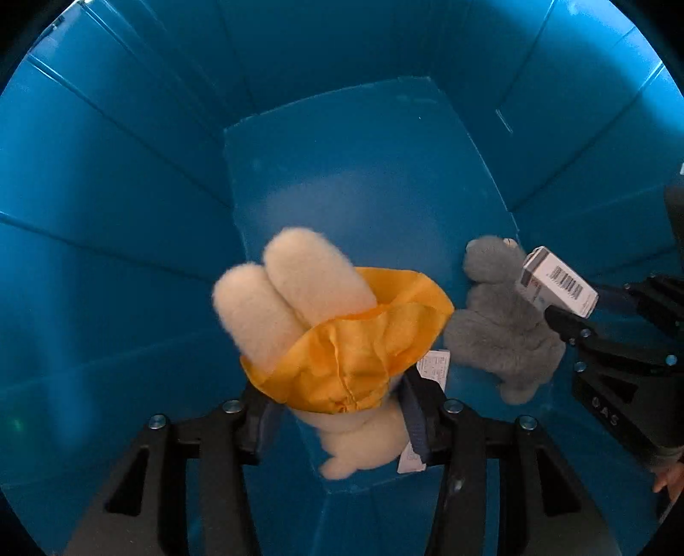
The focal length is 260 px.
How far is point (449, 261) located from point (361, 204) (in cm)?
9.7

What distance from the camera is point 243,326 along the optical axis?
0.074m

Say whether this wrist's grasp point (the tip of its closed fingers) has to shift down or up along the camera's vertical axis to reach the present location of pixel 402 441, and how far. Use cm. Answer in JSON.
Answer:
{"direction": "down", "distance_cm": 2.9}

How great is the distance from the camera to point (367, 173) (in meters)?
0.237

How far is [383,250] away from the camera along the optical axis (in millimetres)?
231

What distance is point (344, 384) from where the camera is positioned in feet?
0.239

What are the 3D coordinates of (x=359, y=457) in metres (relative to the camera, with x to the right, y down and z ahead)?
(0.008, 0.070, 0.093)

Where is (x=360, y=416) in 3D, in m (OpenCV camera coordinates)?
(0.007, 0.046, 0.087)

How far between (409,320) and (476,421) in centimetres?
3.8

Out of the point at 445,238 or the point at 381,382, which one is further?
the point at 445,238

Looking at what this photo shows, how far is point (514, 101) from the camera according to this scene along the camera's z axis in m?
0.154

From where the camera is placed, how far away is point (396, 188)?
0.235 metres

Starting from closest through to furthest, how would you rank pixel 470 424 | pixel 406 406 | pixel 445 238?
pixel 470 424 → pixel 406 406 → pixel 445 238

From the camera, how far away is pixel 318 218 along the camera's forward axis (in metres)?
0.235

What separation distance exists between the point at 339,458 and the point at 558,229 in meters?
0.240

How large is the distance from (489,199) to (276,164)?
0.730ft

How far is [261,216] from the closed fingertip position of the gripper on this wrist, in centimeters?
16.7

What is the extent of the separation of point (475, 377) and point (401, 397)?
0.535ft

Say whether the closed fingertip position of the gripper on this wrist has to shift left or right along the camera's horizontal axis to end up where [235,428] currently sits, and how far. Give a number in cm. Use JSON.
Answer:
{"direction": "left", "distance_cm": 3.0}

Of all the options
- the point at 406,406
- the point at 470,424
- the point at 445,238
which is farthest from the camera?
the point at 445,238

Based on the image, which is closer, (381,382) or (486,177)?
(381,382)

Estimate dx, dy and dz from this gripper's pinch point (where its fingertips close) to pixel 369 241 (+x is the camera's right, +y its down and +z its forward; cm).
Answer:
(2.6, -7.7, 10.1)

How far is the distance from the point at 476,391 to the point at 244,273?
0.759ft

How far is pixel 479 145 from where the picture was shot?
9.10 inches

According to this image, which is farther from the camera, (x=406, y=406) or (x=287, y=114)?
(x=287, y=114)

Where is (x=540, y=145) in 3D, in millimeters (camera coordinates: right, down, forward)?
(173, -125, 152)

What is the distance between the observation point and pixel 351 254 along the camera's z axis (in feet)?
0.760
